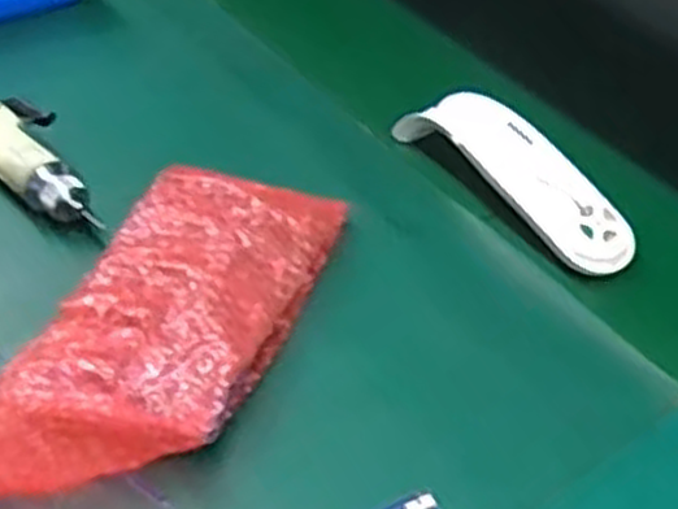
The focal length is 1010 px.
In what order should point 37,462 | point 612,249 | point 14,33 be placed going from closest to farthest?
point 37,462
point 612,249
point 14,33

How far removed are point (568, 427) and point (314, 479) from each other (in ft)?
0.439

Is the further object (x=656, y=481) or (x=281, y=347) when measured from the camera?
(x=281, y=347)

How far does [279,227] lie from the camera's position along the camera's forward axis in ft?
2.017

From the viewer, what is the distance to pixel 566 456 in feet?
1.686

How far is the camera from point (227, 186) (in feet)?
2.091

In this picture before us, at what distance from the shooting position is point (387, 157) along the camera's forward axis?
724 millimetres

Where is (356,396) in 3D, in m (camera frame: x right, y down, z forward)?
(0.010, 0.076, 0.551)

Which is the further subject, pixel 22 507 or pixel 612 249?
pixel 612 249

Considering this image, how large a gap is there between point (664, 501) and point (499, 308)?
0.145 meters

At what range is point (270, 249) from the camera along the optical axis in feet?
1.972

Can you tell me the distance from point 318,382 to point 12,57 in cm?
47.2

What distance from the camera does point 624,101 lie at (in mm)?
2502

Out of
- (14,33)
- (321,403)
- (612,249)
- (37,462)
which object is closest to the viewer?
(37,462)

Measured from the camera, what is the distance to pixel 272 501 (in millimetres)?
512

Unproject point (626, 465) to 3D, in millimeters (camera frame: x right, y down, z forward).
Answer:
(146, 107, 506)

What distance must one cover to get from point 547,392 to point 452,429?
0.183 feet

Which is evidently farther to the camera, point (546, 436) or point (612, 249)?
point (612, 249)

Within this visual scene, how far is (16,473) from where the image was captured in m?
0.483

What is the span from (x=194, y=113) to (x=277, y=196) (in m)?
0.261

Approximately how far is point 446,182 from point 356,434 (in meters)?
0.224

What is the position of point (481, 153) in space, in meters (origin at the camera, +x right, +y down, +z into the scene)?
(0.093, -0.066, 0.649)

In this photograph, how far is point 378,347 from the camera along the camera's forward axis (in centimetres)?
57.1
